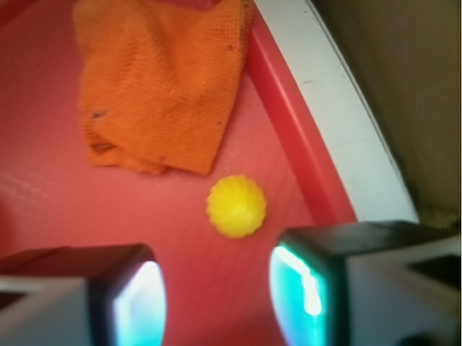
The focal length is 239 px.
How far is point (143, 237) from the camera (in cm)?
13.7
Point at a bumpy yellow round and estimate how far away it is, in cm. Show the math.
Pixel: (236, 206)
Edge pixels: (215, 184), (258, 228)
Apparent size = √((258 − 215)² + (228 − 184)²) = 62 px
Physical size ≈ 3.3 cm
Distance = focal length × physical size ÷ apparent size = 239 × 3.3 ÷ 62 = 12.7 cm
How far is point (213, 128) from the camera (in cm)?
11.9
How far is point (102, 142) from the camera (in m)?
0.125
